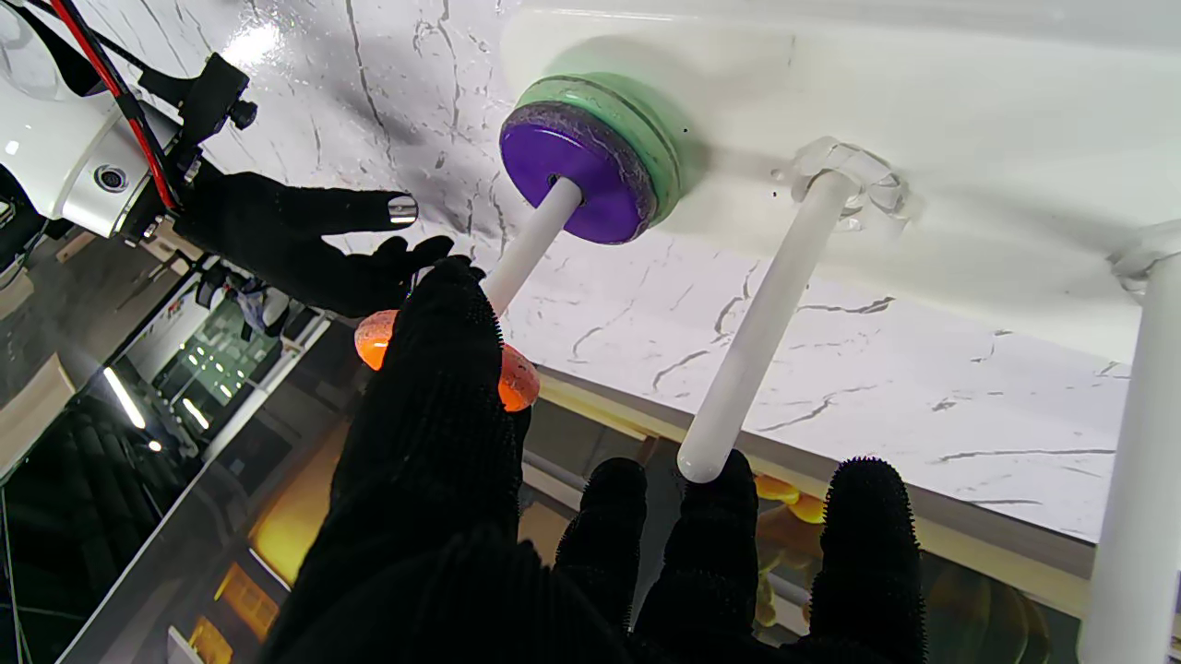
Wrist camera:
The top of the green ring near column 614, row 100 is 0.050 m above the work surface.
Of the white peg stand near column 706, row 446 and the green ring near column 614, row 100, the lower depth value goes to the white peg stand.
